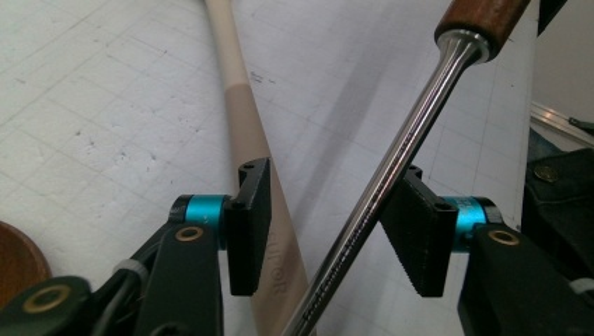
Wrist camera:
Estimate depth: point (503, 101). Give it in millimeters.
Around 198 mm
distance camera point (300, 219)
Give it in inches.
Around 5.6 in
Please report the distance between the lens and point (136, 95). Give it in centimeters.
Around 16.2 cm
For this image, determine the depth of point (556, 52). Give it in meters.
Around 1.093 m
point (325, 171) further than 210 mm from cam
No
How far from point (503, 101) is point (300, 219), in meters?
Around 0.161 m
